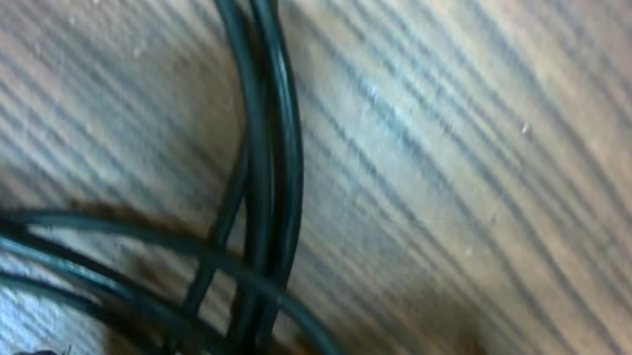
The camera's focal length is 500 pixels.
Any idea how far point (199, 301) is from point (10, 324)?
[A] 20 mm
[B] 85 mm
[C] 10 mm
[D] 42 mm
Answer:
[D]
Any idea how far point (153, 344) is from point (293, 247)?
[A] 55 mm
[B] 39 mm
Answer:
[B]
Any idea how far point (461, 159) is from point (14, 223)?
[A] 208 mm
[B] 99 mm
[C] 143 mm
[D] 301 mm
Answer:
[B]
Give me the depth of point (293, 247).
[A] 59 mm
[B] 212 mm
[C] 112 mm
Answer:
[C]
